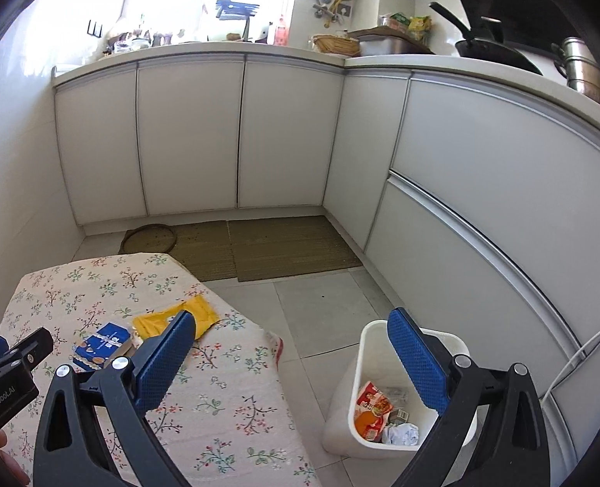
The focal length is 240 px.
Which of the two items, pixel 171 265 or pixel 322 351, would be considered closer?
pixel 171 265

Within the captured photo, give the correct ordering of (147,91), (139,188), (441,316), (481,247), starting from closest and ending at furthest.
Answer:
(481,247)
(441,316)
(147,91)
(139,188)

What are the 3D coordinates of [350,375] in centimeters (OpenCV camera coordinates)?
(8.9, 22.7, 36.0)

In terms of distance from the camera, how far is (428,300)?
22.19 inches

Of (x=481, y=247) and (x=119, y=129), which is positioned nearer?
(x=481, y=247)

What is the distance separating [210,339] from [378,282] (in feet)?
2.23

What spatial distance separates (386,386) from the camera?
1.537ft

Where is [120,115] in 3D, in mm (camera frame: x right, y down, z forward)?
(-651, -476, 595)

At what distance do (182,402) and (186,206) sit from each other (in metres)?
0.85

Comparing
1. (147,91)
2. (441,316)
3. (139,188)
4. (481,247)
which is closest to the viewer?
(481,247)

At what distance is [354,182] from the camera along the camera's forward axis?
0.86 m

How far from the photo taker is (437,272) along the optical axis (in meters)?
0.53

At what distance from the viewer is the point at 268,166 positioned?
0.94 meters

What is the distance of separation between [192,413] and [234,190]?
2.845 ft

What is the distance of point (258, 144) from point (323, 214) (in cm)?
49.9

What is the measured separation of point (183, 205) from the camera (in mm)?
912

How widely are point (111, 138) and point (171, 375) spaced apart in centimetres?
97.2

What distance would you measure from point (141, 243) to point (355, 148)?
93.7 centimetres

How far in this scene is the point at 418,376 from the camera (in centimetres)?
7.3

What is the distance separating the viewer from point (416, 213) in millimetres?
591

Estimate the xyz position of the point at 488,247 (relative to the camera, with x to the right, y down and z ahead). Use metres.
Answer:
(0.398, 0.007, 0.388)

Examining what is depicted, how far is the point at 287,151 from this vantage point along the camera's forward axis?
92.9 centimetres

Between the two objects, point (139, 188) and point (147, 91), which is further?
point (139, 188)
